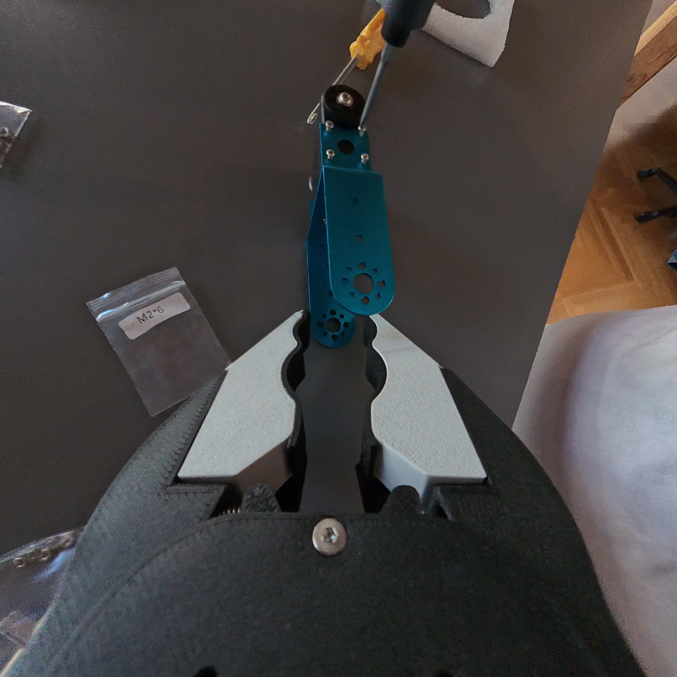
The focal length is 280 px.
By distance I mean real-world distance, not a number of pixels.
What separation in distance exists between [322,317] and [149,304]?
0.09m

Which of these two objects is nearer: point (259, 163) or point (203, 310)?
point (203, 310)

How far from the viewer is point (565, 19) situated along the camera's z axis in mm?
282

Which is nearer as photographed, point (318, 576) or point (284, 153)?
point (318, 576)

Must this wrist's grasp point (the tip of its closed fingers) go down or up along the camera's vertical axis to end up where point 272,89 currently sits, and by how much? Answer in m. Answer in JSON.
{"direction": "up", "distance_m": 0.148}

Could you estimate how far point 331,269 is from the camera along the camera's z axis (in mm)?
104

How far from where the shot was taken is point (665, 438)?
0.512 ft

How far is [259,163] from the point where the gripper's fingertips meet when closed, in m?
0.10

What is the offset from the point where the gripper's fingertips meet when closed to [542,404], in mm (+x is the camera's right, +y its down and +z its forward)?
(153, 64, 60)

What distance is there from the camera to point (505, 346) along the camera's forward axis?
0.18 metres

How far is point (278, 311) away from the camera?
0.15 metres

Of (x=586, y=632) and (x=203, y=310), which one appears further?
(x=203, y=310)

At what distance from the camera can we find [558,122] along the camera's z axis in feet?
0.80

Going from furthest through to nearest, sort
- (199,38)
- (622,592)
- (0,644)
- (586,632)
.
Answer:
1. (199,38)
2. (622,592)
3. (0,644)
4. (586,632)

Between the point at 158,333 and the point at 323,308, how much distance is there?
0.268 feet

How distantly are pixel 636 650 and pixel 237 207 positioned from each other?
1.054 feet

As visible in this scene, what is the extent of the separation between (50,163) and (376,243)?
17.1 centimetres

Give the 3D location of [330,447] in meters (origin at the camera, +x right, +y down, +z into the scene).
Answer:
(-0.004, 0.055, 0.144)

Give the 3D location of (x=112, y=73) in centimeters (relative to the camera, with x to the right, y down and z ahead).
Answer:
(-12.8, -15.0, 16.1)

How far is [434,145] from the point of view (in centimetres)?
20.6

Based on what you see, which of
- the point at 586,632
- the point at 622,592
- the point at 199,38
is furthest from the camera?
the point at 199,38

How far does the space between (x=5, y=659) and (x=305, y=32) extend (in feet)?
1.16

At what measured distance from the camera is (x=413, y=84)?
0.21 metres

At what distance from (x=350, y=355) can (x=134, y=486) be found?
4.35 inches

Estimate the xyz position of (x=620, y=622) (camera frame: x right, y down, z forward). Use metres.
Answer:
(0.154, 0.156, 0.156)

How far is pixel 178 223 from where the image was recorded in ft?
0.50

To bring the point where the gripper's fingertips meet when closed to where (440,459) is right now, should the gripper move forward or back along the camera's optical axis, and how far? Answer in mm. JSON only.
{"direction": "back", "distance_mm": 86}
